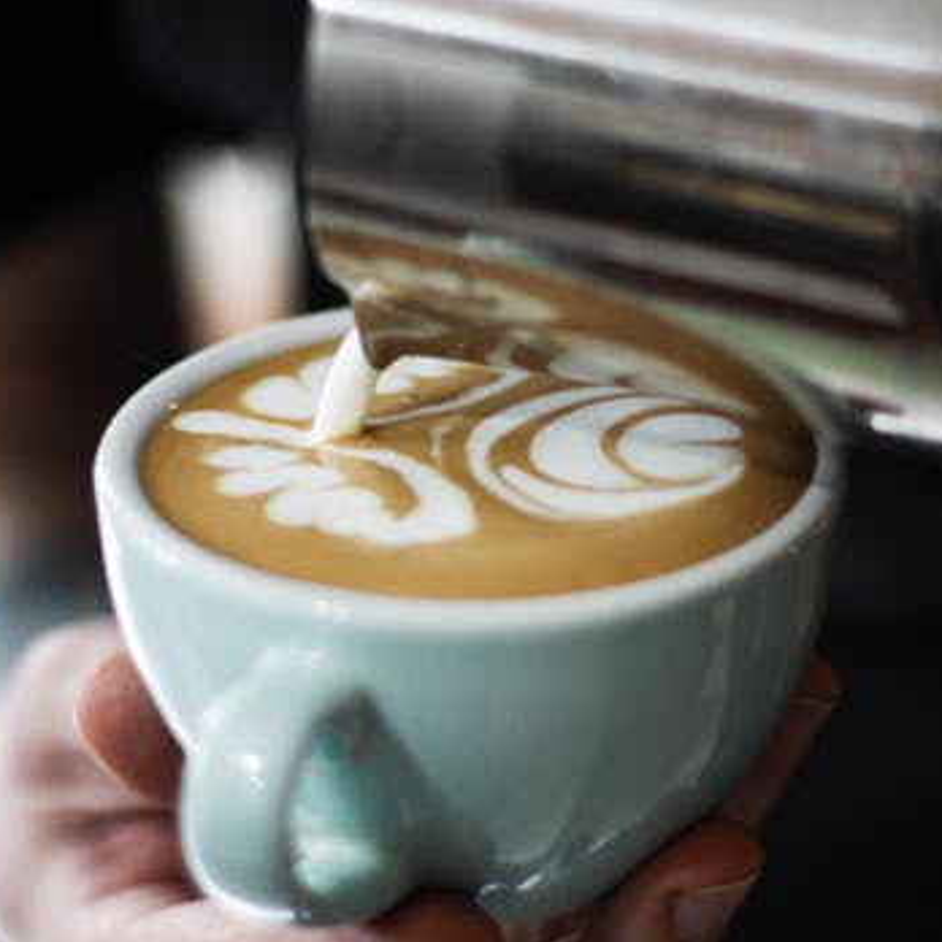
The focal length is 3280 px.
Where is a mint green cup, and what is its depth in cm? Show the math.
Position in the image: (447, 699)
Endpoints: (144, 678), (778, 715)
Apparent size = √((778 - 144)² + (715 - 678)²) = 635 px
Actual size ≈ 7.8 cm
Distance = focal length · actual size / apparent size = 3280 · 7.8 / 635 = 40.3 cm
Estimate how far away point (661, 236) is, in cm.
41.2
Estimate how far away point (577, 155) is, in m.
0.414
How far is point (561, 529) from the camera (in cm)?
43.0
